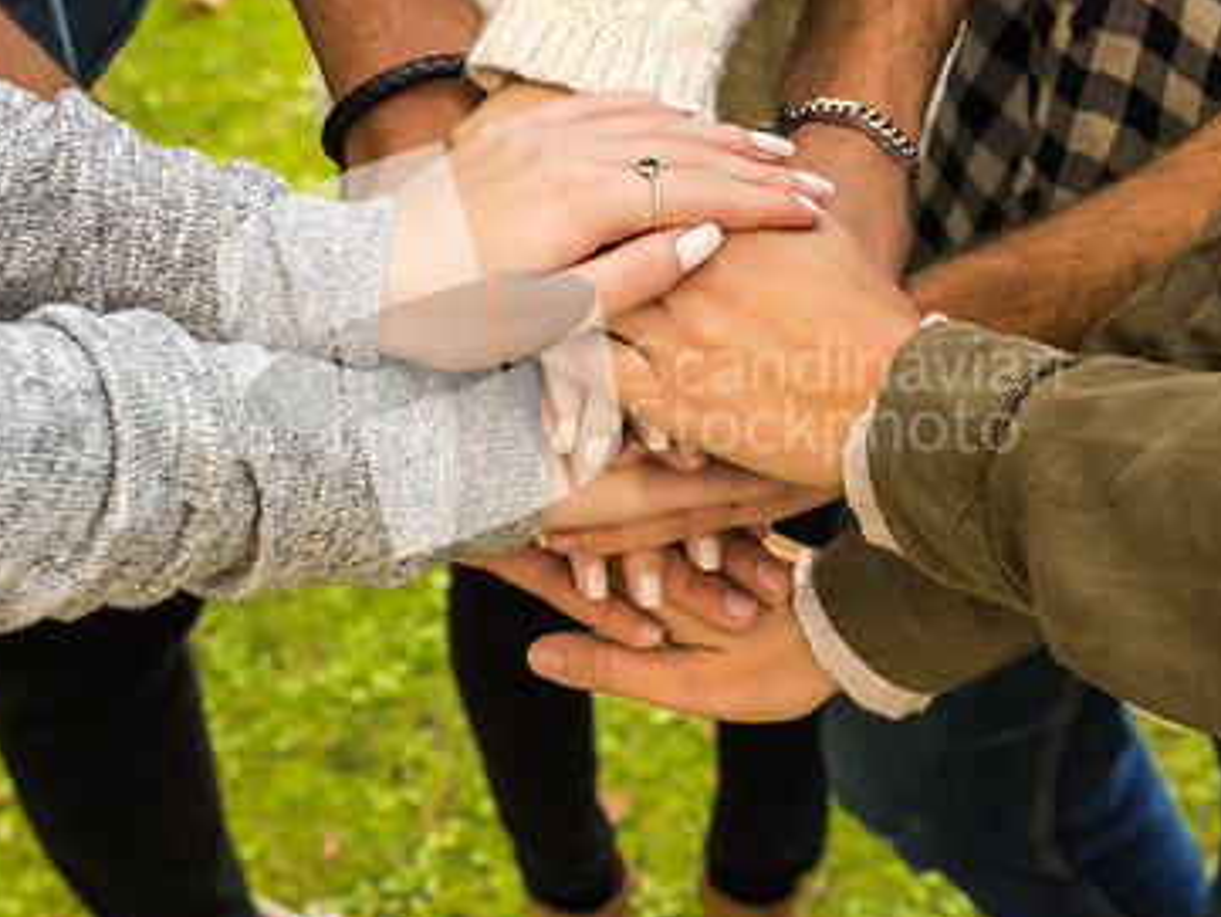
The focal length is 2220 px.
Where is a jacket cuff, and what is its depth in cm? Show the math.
Position in the image: (948, 444)
Opposite edges: (931, 573), (969, 326)
Size in the image = sqrt((969 - 931)^2 + (573 - 326)^2) = 250 px
Physical size: about 10.7 cm
Distance = focal length * physical size / size in the image = 2220 * 10.7 / 250 = 95.0 cm
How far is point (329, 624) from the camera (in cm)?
171.6
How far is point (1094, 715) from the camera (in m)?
1.256
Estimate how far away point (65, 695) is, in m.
1.239
